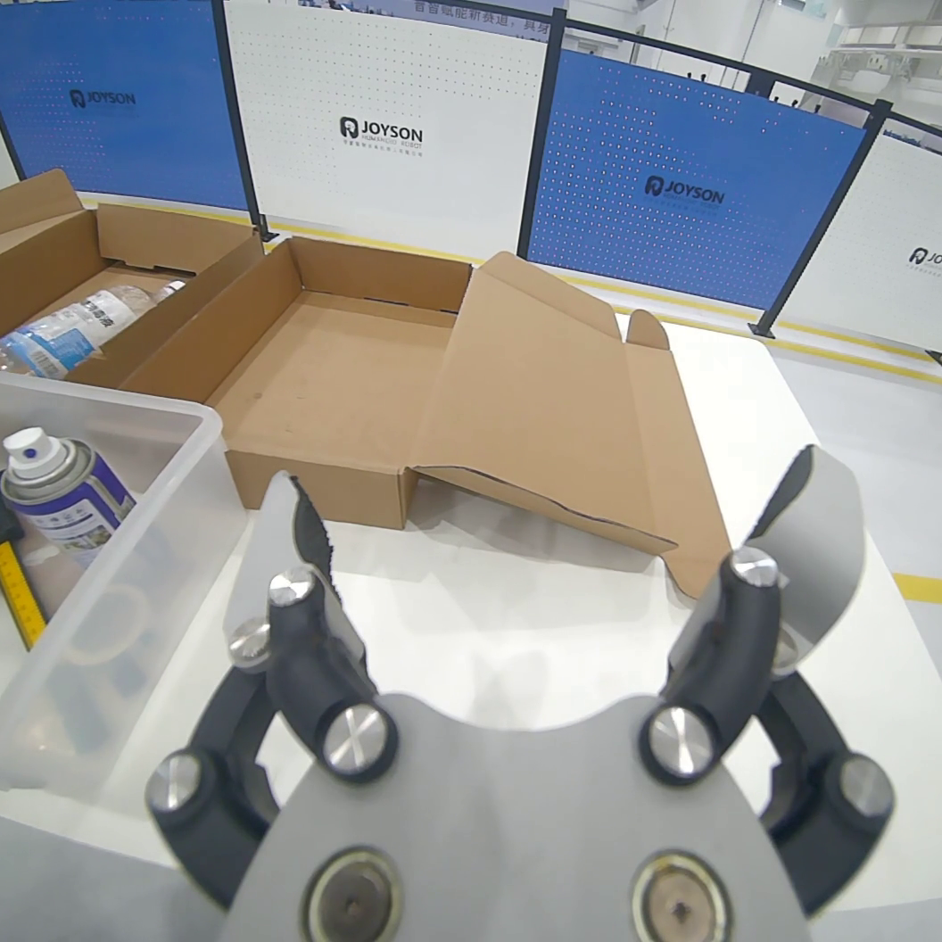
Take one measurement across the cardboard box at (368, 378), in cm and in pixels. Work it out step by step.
Actual span ≈ 48.3 cm
Endpoints: (170, 339), (698, 443)
Apparent span = sqrt((698 - 170)^2 + (443 - 339)^2) = 538 px
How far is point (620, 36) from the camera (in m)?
1.782
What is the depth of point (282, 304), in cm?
47.5
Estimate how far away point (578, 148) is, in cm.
201.6
